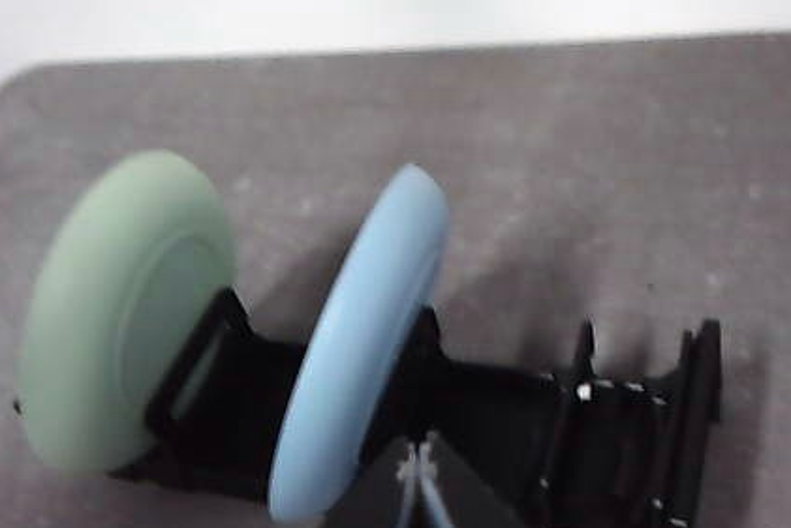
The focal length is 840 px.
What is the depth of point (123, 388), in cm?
47.1
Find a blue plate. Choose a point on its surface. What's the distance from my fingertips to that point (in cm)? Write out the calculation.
Where the fingertips would meet: pixel (418, 459), depth ≈ 13.4 cm
Blue plate: pixel (389, 271), depth ≈ 37.4 cm
Ahead = object depth − fingertip depth = 37.4 − 13.4 = 24.0 cm
Right of the fingertips ≈ -1.3 cm
Down from the fingertips ≈ -3.7 cm
Total distance = √(ahead² + right² + down²) = √(24.0² + (-1.3)² + (-3.7)²) = 24.3 cm
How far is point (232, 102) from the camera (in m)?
0.864
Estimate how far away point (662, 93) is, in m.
0.699
